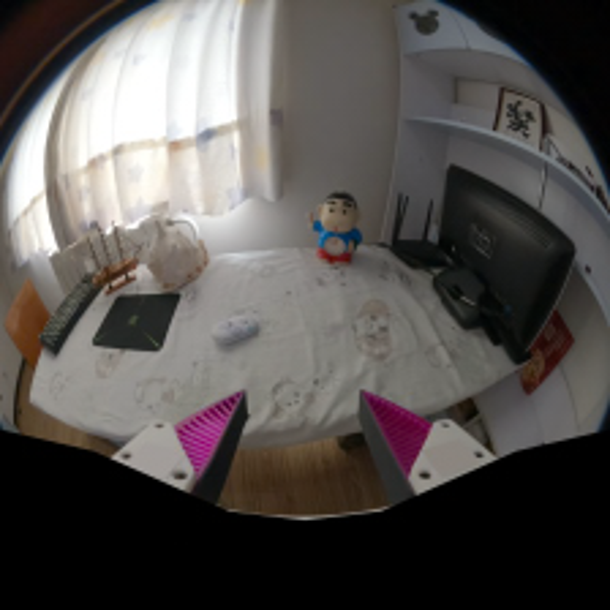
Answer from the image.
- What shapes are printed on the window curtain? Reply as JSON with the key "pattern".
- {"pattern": "stars"}
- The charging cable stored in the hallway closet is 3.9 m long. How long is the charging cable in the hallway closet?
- The charging cable is 3.9 m long.
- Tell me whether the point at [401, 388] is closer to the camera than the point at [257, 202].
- yes
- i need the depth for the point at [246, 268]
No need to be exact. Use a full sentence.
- Looking through the camera, the point at [246, 268] is about 0.71 meters away.
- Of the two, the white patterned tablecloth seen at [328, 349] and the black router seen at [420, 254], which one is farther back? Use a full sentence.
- In this photo, of the white patterned tablecloth seen at [328, 349] and the black router seen at [420, 254], the more distant one is the black router.
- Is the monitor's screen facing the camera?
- No, its back is.
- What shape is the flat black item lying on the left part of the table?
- Roughly rectangular
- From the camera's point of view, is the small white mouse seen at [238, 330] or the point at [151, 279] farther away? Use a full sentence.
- Of the point at [151, 279] and the small white mouse seen at [238, 330], the more remote from the camera is the point at [151, 279].
